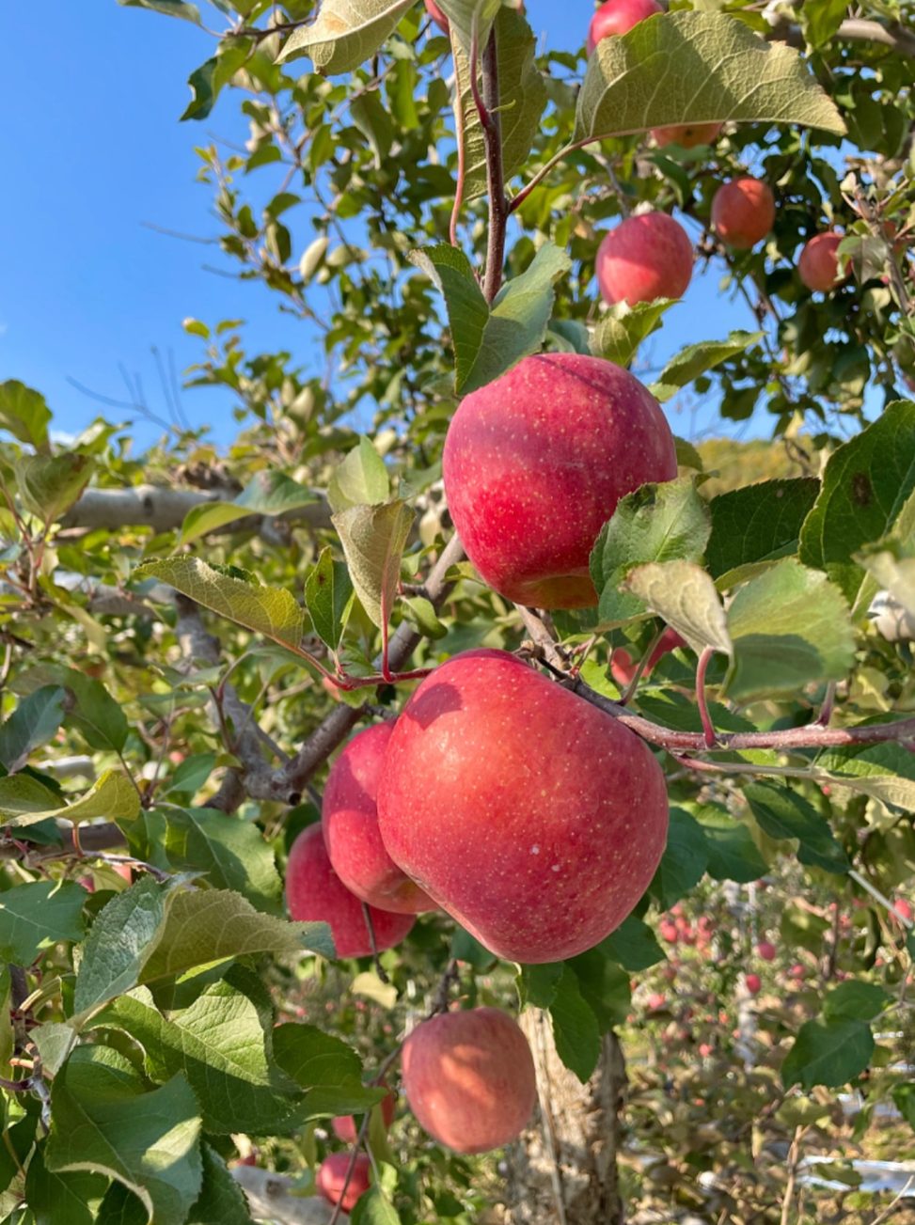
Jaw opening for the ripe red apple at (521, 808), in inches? ~3.6 in
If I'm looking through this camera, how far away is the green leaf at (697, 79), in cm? ~31.4 cm
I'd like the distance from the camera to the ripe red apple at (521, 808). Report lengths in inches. ~12.0 in
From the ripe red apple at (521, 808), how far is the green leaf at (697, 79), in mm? ~222 mm
